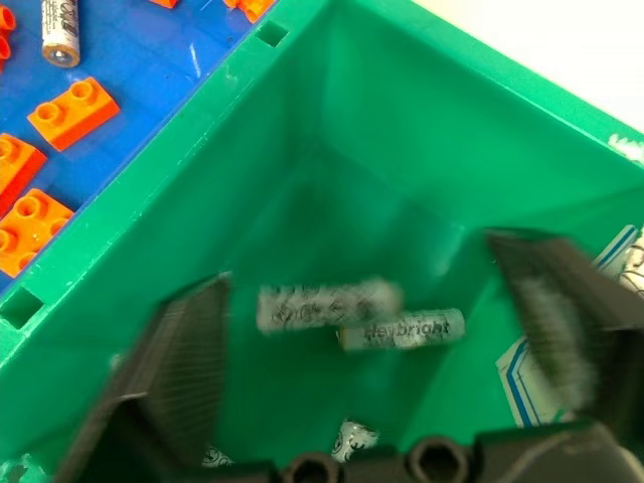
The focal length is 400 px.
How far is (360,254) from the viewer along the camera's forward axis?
177 mm

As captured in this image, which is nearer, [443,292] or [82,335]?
[82,335]

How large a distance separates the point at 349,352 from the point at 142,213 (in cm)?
10.5

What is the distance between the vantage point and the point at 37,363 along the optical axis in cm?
9.0

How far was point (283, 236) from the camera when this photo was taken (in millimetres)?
174

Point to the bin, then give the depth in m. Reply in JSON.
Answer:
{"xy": [399, 329], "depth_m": 0.157}

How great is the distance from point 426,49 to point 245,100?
53 mm

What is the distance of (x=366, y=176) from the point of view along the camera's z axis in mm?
185

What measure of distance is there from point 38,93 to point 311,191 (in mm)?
135

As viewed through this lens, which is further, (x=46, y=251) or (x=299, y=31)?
(x=299, y=31)

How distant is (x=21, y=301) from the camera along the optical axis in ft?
0.276

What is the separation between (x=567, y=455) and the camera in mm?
45

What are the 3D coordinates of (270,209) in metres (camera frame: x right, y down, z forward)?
(-0.021, -0.014, 0.176)

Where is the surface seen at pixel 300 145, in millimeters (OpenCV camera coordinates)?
(-7, -41, 171)

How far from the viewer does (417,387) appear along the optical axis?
164mm

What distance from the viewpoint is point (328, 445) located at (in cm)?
15.3

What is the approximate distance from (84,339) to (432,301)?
0.132m
